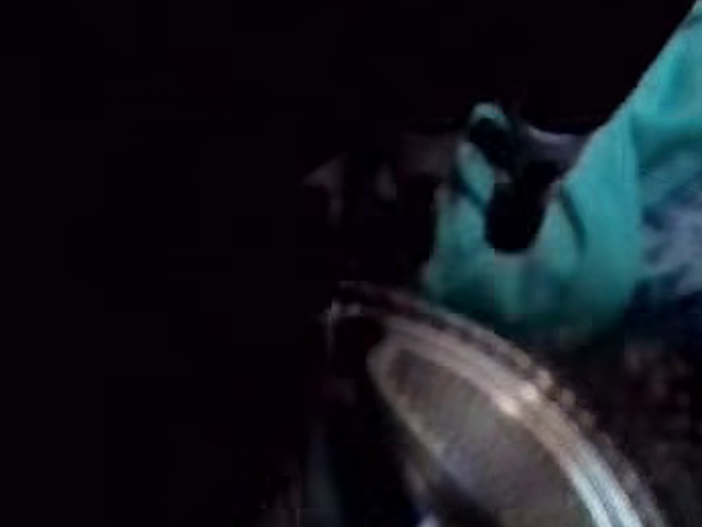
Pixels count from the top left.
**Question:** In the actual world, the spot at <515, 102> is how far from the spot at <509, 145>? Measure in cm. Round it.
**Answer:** 3 centimetres

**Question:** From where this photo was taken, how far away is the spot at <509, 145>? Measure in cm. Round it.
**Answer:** 11 centimetres

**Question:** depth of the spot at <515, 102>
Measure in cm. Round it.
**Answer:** 8 centimetres

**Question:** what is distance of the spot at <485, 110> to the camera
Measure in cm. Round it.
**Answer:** 9 centimetres

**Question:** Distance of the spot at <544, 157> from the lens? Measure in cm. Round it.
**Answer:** 11 centimetres

